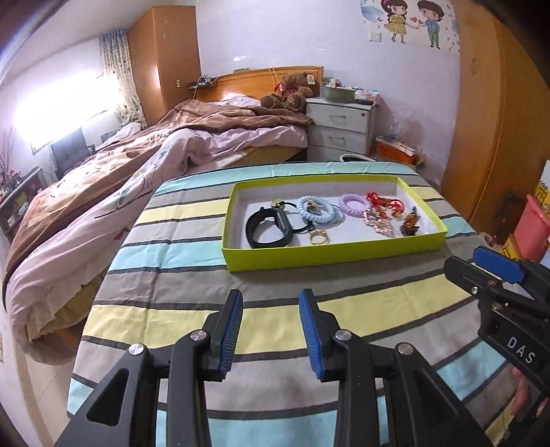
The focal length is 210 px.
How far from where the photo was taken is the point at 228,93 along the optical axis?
1709 mm

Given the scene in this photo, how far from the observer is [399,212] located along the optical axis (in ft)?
0.883

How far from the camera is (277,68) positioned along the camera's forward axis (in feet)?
4.361

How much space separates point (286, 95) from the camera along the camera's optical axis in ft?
4.000

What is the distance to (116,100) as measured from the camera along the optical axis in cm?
162.4

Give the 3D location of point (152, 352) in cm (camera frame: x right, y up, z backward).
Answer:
(-5.1, -4.8, -7.0)

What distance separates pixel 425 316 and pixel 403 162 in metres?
1.377

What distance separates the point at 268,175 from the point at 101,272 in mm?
552

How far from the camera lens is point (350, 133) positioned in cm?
106.7

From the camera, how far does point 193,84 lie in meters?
1.756

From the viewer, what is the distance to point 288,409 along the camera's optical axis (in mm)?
121

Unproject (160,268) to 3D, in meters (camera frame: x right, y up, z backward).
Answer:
(-0.138, -0.034, -0.230)

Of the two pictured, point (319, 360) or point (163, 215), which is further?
point (163, 215)

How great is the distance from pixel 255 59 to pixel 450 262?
7.172ft

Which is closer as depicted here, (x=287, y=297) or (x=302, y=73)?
(x=287, y=297)

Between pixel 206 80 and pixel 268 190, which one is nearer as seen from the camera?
pixel 268 190

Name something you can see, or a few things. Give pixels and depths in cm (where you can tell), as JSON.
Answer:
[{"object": "gold ring", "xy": [319, 237]}, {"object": "blue coil hair tie", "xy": [315, 208]}, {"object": "purple coil hair tie", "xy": [354, 203]}, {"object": "striped cover", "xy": [275, 326], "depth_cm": 17.7}, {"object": "lime-green tray", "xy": [329, 252], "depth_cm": 21.0}, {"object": "black wristband", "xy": [268, 228], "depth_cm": 27.4}]

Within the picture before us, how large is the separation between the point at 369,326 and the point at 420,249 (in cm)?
12.9
